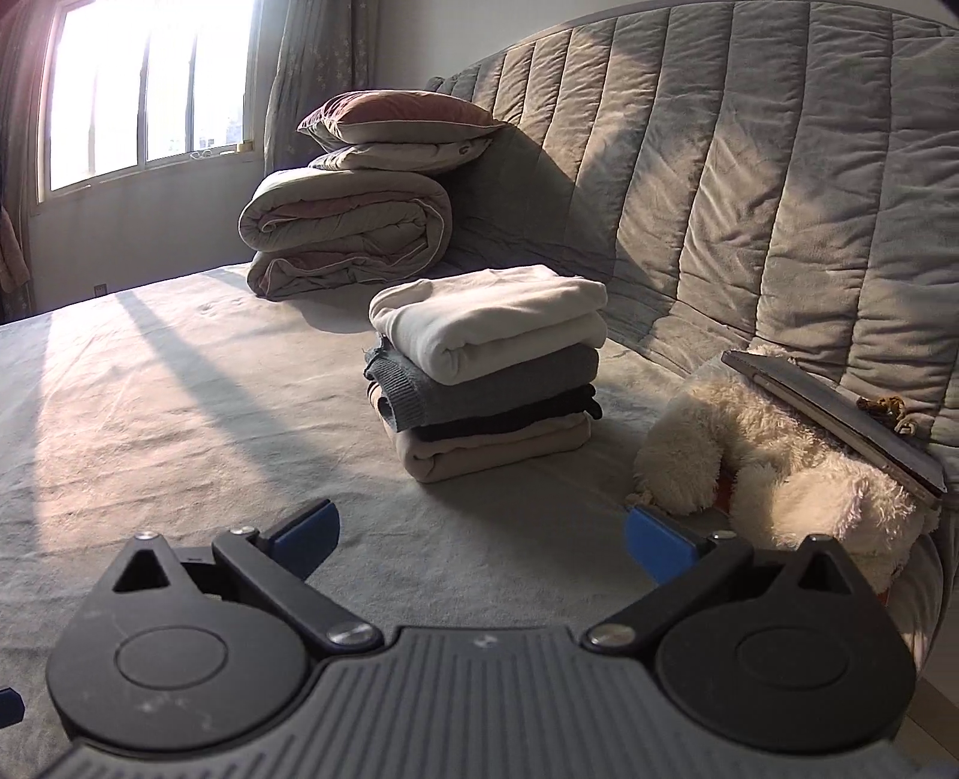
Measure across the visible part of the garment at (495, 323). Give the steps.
Actual size ≈ 18.1 cm
Edges: (390, 339), (602, 307)
Size in pixels = √((602 − 390)² + (339 − 307)²) = 214 px
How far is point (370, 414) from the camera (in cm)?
47.8
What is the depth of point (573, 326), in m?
0.366
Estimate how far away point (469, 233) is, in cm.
104.9
